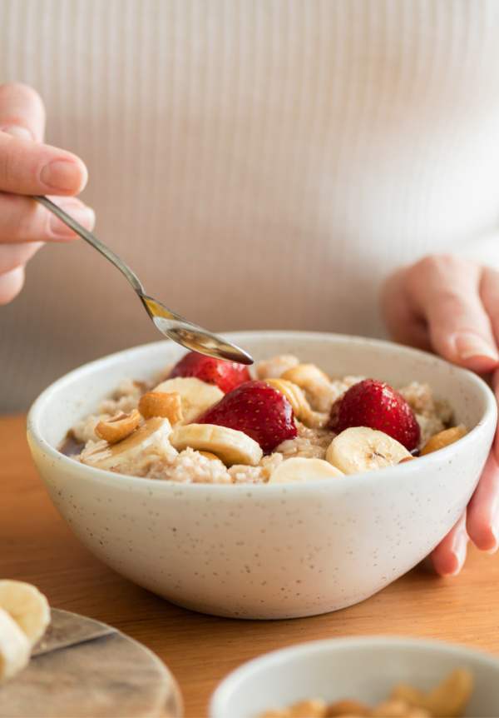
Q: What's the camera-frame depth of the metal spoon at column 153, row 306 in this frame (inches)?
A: 15.4 in
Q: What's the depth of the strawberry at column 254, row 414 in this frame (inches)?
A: 13.6 in
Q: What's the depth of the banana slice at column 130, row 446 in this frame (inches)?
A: 13.1 in
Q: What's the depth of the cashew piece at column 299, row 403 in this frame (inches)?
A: 14.6 in
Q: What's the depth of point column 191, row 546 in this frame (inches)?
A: 11.8 in
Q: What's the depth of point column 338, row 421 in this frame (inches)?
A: 14.4 in
